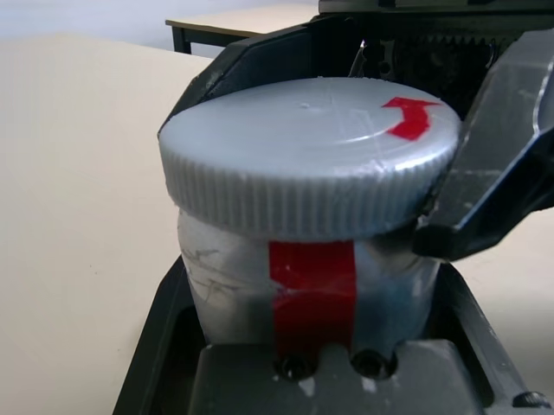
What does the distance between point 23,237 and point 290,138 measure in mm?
265

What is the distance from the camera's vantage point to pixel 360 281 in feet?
0.20

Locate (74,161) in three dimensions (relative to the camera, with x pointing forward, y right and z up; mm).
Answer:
(336, -201, 48)

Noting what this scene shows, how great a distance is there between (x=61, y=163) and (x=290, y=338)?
347mm

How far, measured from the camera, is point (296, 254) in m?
0.06

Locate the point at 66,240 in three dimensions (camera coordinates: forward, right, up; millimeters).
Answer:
(249, -155, -23)

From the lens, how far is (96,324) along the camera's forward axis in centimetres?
19.8

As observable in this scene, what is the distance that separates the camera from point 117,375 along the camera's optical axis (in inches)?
6.94

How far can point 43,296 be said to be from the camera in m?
0.21

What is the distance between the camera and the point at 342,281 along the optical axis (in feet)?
0.20

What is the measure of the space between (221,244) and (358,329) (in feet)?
0.10

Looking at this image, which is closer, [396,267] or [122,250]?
[396,267]

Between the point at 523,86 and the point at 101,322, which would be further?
the point at 101,322

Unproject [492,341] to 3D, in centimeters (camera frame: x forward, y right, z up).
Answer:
(7.0, 4.4, -2.8)

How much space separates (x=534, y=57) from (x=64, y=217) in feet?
0.99

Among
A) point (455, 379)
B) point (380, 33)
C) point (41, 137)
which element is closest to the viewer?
point (455, 379)

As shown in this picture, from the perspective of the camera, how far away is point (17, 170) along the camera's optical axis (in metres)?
0.31

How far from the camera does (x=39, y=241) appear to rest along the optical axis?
245 mm

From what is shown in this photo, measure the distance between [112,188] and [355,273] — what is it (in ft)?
0.97

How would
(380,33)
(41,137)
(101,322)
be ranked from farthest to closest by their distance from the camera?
(41,137)
(101,322)
(380,33)

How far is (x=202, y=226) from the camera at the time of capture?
0.216 feet

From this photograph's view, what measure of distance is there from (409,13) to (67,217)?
272mm

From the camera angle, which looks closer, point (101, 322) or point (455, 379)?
point (455, 379)
